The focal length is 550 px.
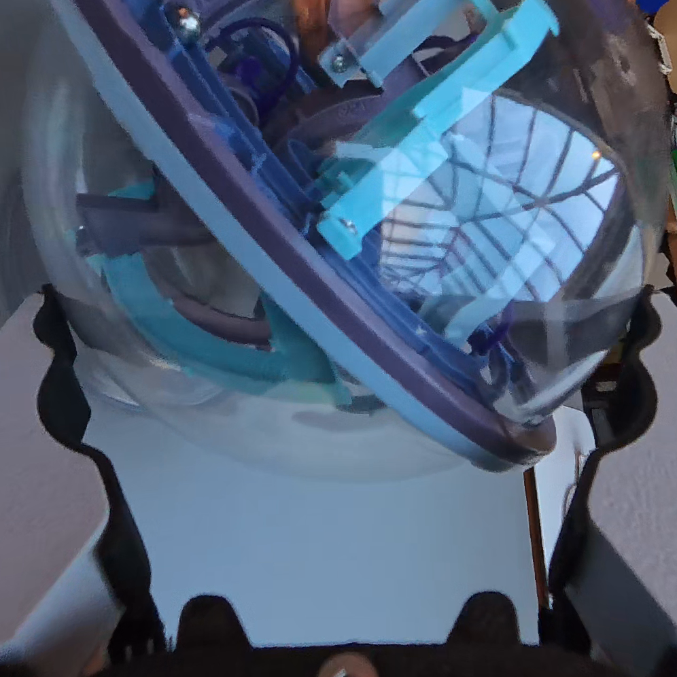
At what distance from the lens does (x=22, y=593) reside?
6.5 centimetres

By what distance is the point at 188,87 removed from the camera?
7.9cm

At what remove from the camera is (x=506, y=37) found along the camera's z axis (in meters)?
0.09

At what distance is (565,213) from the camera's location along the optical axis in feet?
0.30

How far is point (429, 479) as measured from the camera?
32.4 centimetres

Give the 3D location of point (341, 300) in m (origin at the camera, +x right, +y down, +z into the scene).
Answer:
(0.001, -0.006, 0.078)

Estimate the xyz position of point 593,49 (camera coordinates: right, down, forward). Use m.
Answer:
(0.047, -0.054, 0.095)

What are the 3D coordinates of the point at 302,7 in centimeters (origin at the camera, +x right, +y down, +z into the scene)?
(-0.6, -5.7, 9.0)

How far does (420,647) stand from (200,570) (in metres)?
0.17

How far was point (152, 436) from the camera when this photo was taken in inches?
7.68

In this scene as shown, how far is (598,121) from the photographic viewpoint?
9.4cm

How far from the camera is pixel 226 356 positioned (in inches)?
3.79

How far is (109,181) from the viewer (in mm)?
96
